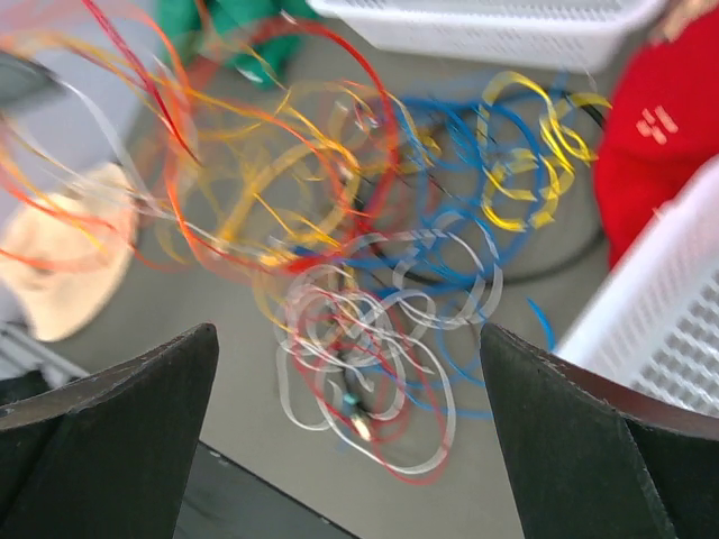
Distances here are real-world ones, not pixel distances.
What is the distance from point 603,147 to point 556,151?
0.054 m

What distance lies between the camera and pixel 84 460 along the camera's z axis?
0.075m

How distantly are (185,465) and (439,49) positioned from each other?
19.81 inches

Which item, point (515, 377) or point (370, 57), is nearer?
point (515, 377)

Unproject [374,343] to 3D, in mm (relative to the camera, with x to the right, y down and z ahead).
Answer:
(16, 71, 448)

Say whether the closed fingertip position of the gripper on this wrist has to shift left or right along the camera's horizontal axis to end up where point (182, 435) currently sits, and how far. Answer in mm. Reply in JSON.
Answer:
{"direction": "left", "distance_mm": 44}

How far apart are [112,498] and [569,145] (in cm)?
45.5

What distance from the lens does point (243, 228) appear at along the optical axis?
22.26 inches

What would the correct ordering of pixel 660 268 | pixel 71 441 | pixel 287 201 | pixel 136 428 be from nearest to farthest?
pixel 71 441 → pixel 136 428 → pixel 660 268 → pixel 287 201

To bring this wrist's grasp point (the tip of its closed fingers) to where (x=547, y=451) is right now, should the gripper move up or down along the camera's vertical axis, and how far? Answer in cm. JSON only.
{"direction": "down", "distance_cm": 2.0}

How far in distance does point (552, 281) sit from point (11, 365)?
779mm

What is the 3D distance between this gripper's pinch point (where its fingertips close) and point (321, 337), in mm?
329

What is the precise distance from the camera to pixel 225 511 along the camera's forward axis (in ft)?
1.525

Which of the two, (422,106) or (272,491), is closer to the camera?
(272,491)

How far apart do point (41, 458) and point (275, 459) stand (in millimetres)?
433

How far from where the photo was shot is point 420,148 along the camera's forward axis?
0.488m

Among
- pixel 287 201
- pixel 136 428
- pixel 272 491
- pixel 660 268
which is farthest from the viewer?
pixel 287 201

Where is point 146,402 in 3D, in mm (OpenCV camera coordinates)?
(-47, 29, 97)

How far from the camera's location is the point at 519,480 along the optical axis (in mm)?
114

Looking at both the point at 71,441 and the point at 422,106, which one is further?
the point at 422,106

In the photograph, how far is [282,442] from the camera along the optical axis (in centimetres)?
46.4

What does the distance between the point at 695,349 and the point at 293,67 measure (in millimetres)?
564

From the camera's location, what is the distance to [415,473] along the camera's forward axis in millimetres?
403

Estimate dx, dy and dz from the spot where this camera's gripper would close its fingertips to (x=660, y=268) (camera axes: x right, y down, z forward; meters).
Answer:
(0.207, -0.023, 0.146)

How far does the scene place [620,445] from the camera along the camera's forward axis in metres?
0.072

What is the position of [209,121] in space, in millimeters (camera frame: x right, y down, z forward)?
(-222, -225, 649)

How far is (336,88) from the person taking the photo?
1.864 feet
